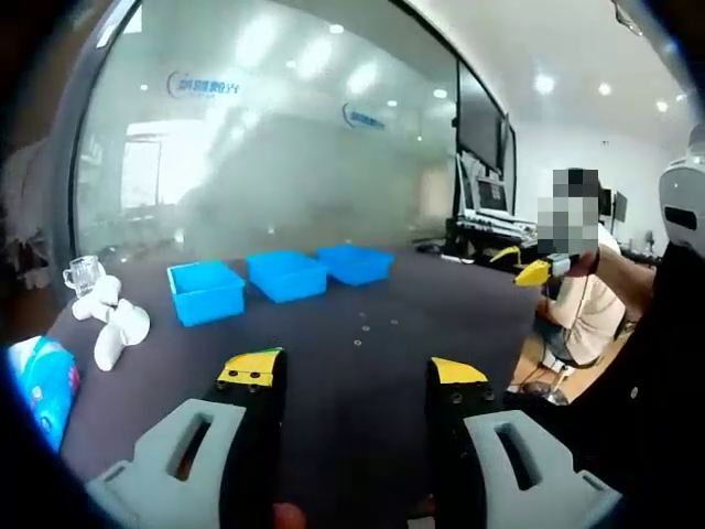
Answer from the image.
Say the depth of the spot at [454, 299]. Approx. 17 inches
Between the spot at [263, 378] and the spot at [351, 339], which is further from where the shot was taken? The spot at [351, 339]
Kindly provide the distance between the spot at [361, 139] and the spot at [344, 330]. Approx. 31 inches
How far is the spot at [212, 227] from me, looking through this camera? Approx. 23 inches
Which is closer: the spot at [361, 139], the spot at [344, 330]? The spot at [344, 330]
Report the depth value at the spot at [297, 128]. Approx. 27 inches
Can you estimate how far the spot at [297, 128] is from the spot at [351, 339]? Approx. 27 inches
